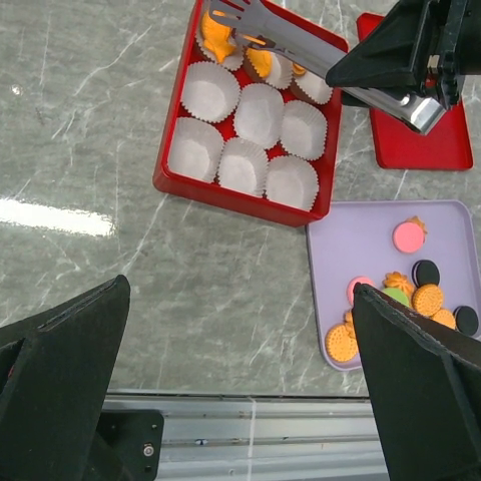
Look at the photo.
Which way, and how far, should the hand shift sideways to be centered on the red box seen at x=170, y=182? Answer: left 8.6 cm
How far does the TCP still need to travel forward to reach the level of the lilac tray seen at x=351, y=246? Answer: 26.1 cm
Along the gripper's axis, how far is the red box seen at x=170, y=182 ahead of the jaws? Answer: 22.8 cm
Is the lilac tray right of the gripper or left of it? Answer: right
